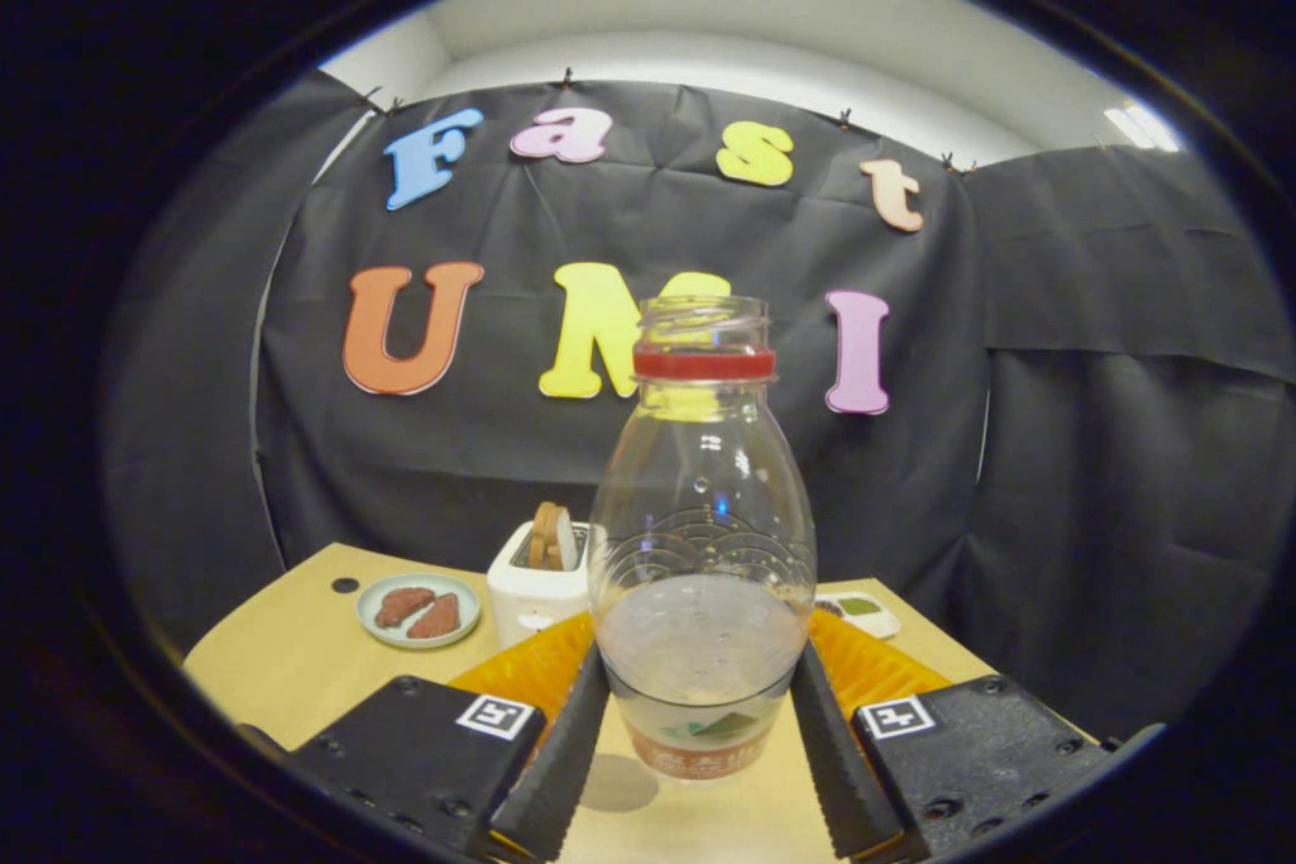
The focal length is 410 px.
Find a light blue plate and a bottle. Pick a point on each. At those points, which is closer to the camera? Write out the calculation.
Light blue plate: at (433, 581), depth ≈ 54.9 cm
Bottle: at (703, 568), depth ≈ 8.5 cm
Compare the depths: 8.5 < 54.9
Closer to the camera: bottle
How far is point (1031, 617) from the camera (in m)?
0.711
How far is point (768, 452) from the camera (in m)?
0.090
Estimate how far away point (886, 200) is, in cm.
82.8
